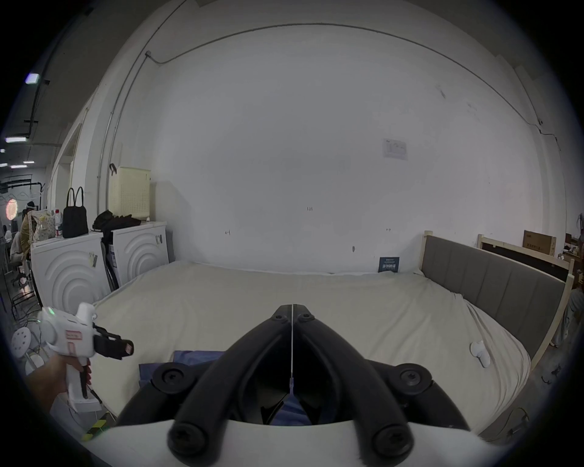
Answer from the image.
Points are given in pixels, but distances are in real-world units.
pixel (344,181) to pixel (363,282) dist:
28 in
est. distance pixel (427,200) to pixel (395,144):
21 in
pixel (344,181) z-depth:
47 in
